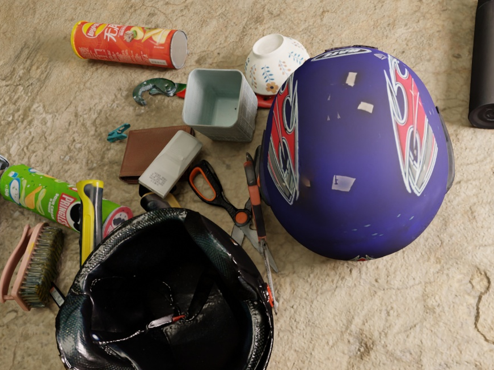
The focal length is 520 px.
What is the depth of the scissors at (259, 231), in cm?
72.1
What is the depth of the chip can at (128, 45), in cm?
96.7
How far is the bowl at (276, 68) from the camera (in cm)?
86.3
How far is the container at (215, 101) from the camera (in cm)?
82.6
